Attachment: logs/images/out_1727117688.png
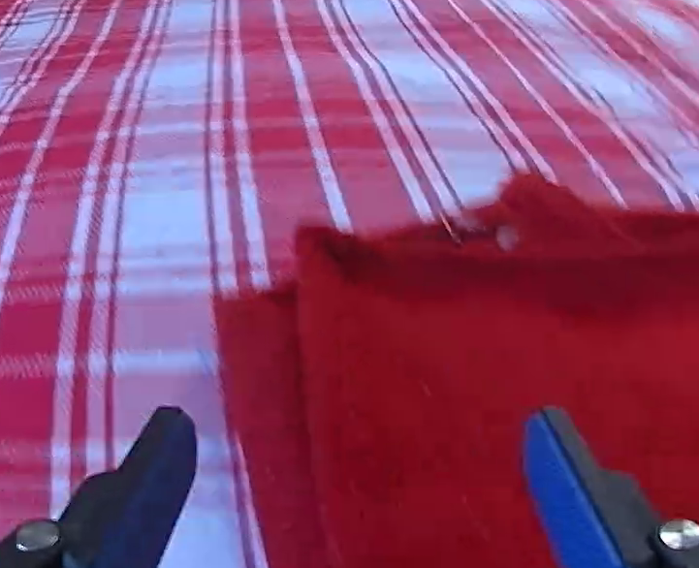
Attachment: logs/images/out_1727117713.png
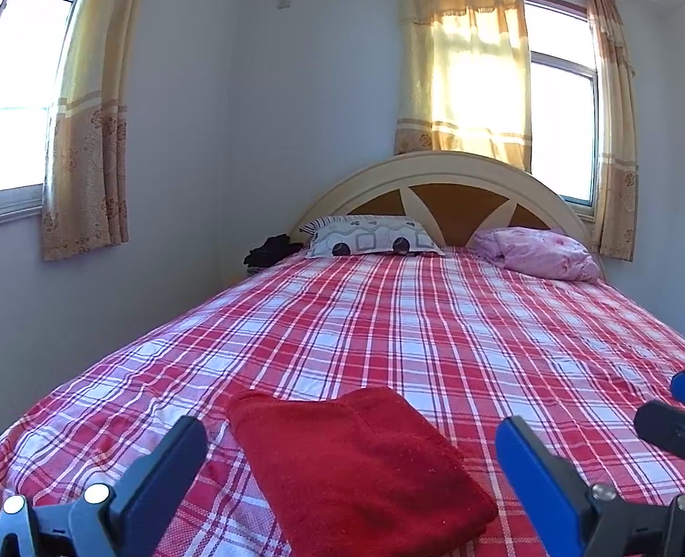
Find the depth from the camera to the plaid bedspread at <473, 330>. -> 29.2 inches
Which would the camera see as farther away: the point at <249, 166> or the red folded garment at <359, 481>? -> the point at <249, 166>
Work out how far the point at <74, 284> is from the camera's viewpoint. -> 42.3 inches
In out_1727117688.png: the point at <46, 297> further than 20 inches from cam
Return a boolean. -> false
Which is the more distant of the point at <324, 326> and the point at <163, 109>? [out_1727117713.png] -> the point at <163, 109>
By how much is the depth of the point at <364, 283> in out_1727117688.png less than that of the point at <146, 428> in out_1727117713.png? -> 5.0 inches
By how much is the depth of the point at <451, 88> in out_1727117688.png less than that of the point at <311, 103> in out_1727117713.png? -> 62.0 inches
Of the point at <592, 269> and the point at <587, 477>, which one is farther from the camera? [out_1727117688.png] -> the point at <592, 269>
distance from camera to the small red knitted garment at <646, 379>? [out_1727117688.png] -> 8.5 inches
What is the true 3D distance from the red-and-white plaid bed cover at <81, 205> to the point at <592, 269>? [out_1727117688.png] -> 10.1 inches
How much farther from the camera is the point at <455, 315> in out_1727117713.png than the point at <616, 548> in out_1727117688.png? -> 31.3 inches
